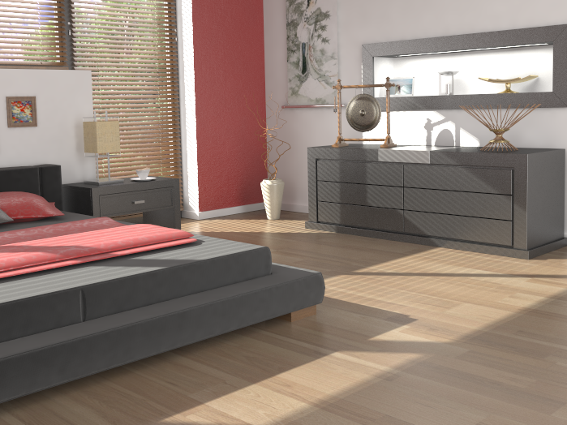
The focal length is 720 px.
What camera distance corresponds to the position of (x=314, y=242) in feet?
15.9

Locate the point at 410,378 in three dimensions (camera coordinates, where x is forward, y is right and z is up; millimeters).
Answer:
(2446, 424, -551)

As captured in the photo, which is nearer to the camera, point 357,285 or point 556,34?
point 357,285

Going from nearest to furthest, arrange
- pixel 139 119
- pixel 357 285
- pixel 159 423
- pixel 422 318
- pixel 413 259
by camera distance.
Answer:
pixel 159 423 < pixel 422 318 < pixel 357 285 < pixel 413 259 < pixel 139 119

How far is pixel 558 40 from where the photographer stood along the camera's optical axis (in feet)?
14.6

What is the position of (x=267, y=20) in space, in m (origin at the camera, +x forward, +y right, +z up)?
(6.21, -0.14, 1.68)

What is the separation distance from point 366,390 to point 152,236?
4.16 ft

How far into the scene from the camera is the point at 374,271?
3983mm

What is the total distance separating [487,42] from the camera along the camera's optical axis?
4.78 metres

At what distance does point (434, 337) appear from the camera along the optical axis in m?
2.85

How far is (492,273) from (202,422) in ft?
7.28

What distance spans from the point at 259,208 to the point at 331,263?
2.26 meters

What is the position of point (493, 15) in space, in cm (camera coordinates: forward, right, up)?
(475, 139, 131)

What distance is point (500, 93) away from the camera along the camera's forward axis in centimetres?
477

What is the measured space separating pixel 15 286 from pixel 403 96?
3.65 metres

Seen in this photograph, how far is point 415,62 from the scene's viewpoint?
5.51 metres

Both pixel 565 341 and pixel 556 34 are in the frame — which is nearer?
pixel 565 341

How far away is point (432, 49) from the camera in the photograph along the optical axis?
508cm

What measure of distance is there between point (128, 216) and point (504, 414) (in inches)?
156

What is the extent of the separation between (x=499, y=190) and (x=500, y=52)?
4.12 feet

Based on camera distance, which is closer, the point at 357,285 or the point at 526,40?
the point at 357,285

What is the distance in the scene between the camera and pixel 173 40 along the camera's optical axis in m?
5.79

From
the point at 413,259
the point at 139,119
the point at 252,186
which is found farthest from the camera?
the point at 252,186
